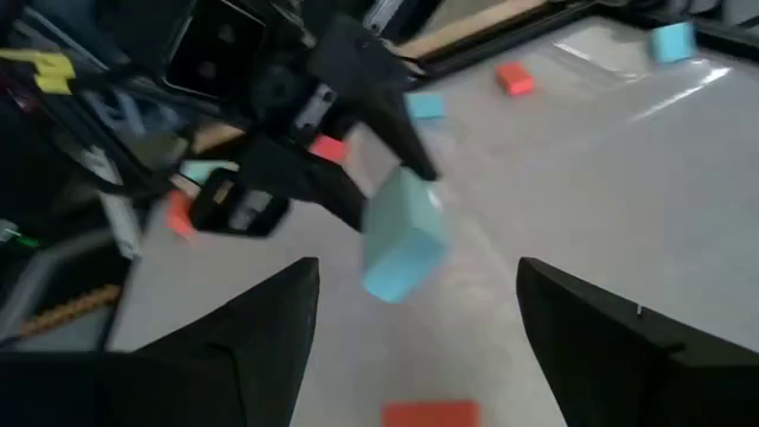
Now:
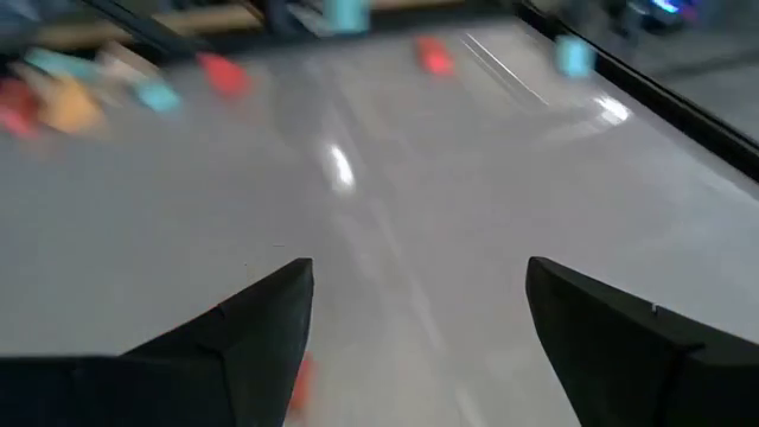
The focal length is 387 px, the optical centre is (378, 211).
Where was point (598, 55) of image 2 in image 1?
[696, 32]
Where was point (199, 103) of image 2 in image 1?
hidden
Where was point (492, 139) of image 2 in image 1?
[599, 150]
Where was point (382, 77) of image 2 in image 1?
[467, 114]
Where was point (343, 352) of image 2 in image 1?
[507, 396]
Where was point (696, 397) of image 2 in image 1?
on the gripper
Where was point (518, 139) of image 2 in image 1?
[628, 144]
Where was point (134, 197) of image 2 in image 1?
hidden
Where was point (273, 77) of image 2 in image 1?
[367, 139]
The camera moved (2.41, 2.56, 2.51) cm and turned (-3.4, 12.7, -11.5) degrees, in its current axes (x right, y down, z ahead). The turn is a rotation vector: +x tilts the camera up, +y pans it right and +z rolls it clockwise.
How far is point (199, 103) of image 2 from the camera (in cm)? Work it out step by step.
Same point in image 1: hidden, so can't triangulate
Estimated depth: about 43.6 cm
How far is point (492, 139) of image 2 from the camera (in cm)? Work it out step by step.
Same point in image 1: (599, 150)
Lens distortion: small
With the camera's turn undone = (599, 150) rotated by (3.4, -12.7, 11.5) degrees = (507, 167)
Parallax in y = 167 - 139 = 28 px
Pixels from centre = 167 - 211 = -44 px
Depth = (focal length * move down - pixels from centre * move ahead) / parallax = (387 * 2.56 - (-44) * 2.51) / 28 = (990.72 - (-110.44)) / 28 = 1101.16 / 28 = 39.3 cm
